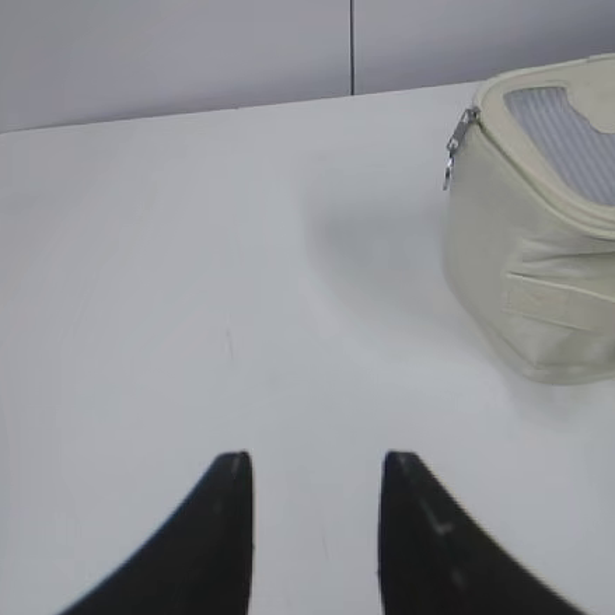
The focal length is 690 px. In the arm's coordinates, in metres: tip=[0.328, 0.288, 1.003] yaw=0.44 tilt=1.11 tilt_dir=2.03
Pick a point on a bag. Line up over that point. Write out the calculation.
Bag: pixel (579, 300)
Going straight down, the gripper lands: below the image
Offset right in the image ≈ 0.145 m
Offset up in the image ≈ 0.212 m
Image right, in the arm's axes = (cos(yaw), sin(yaw)) = (cos(0.44), sin(0.44)) = (0.905, 0.426)
Image up, in the arm's axes = (-sin(yaw), cos(yaw)) = (-0.426, 0.905)
Move = offset right · image right + offset up · image up = 0.145 · (0.905, 0.426) + 0.212 · (-0.426, 0.905) = (0.041, 0.254) m
Target = tip + move = (0.328, 0.288) + (0.041, 0.254) = (0.369, 0.542) m
Length of the move = √(0.041² + 0.254²) = 0.257 m
Lined up before moving (within 0.02 m)? 0.257 ≥ 0.02, so no
